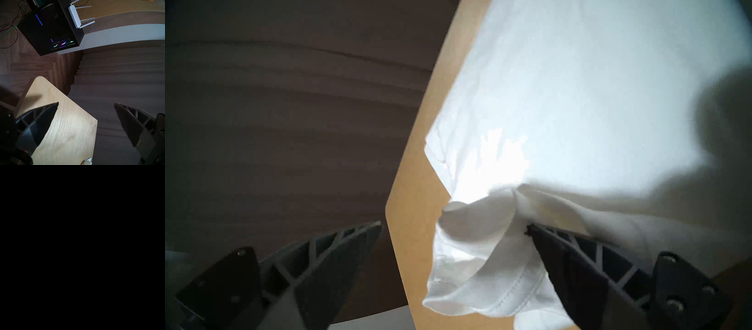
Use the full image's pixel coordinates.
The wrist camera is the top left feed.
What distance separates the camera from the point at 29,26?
67.3cm

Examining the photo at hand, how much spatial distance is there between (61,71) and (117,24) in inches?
41.67

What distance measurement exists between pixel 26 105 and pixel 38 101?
0.094 feet

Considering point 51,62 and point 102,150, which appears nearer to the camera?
point 102,150

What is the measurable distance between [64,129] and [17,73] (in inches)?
30.94

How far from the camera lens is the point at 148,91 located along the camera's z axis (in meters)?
1.050

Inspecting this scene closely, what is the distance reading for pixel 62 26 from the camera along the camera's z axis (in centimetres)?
64.8

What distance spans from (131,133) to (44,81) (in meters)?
0.194

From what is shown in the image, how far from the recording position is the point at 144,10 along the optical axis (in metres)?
0.851

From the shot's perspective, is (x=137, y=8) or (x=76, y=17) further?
(x=137, y=8)

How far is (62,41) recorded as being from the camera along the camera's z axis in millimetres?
780

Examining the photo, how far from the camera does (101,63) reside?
170.9 cm

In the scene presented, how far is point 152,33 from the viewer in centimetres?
69.2

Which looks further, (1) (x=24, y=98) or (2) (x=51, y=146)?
(2) (x=51, y=146)

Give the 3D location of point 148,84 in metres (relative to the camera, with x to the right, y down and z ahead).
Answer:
(1.020, 0.027, 1.103)

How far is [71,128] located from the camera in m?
0.291

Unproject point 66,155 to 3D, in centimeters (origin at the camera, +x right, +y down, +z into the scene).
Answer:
(-5.9, 25.4, 24.8)
